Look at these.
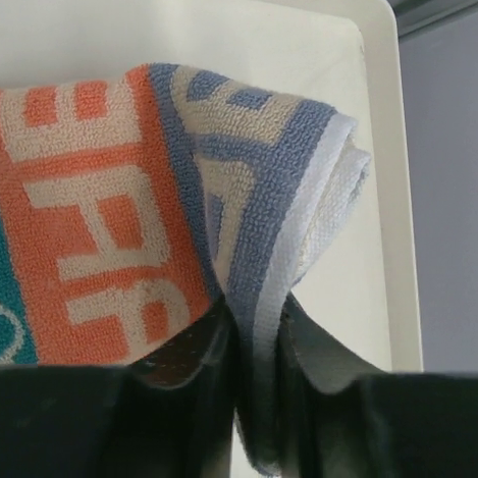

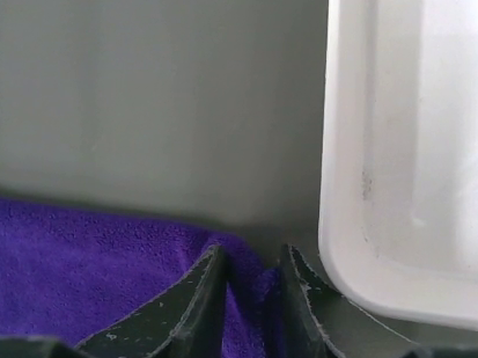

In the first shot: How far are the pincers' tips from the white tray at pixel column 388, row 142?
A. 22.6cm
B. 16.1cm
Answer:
B
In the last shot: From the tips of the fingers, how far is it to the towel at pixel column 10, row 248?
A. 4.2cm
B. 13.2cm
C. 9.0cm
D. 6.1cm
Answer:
B
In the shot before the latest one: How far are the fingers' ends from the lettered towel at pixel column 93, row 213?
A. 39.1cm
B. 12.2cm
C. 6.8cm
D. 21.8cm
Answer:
C
